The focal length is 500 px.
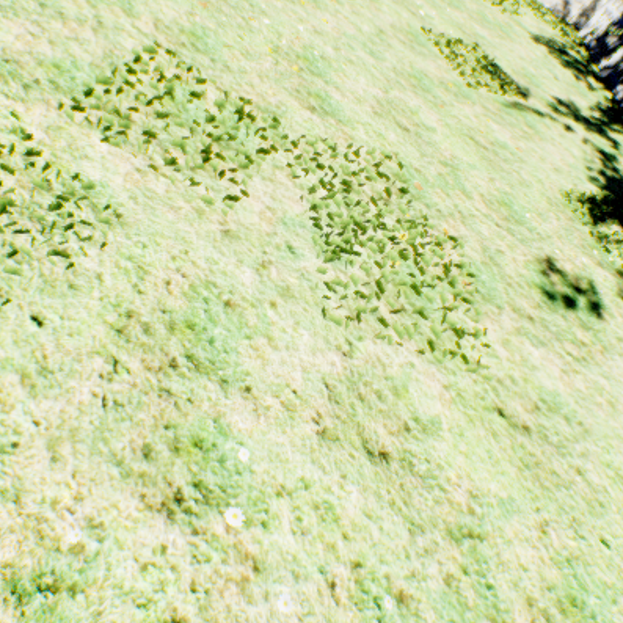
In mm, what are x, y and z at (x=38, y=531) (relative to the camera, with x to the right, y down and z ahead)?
(-1181, 927, 2372)

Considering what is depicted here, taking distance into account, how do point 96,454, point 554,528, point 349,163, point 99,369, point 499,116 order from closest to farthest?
1. point 96,454
2. point 99,369
3. point 554,528
4. point 349,163
5. point 499,116

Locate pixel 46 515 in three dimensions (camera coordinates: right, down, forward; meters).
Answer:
(-1.17, 0.88, 2.41)

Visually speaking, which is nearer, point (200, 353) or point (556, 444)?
point (200, 353)

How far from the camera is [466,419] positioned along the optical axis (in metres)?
3.80

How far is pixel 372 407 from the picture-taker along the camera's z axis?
3.49 meters

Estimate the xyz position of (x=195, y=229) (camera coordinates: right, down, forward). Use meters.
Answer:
(-0.84, -0.60, 3.59)

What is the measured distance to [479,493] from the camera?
352cm

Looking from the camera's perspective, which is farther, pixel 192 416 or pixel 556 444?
pixel 556 444

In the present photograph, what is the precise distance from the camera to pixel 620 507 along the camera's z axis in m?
4.04

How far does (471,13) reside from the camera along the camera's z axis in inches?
389

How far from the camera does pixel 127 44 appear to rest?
4.33m

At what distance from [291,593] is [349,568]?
354mm

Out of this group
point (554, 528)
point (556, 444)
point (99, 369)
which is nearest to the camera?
point (99, 369)

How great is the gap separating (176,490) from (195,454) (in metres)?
0.20

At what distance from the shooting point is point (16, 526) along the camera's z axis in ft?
7.70

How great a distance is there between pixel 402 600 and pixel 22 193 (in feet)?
10.6

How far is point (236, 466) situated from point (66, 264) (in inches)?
60.7

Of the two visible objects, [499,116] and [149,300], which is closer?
[149,300]

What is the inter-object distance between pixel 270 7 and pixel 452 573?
6.24m

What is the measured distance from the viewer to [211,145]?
406cm

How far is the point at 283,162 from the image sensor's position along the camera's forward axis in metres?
4.43

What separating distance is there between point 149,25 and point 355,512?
4.62m
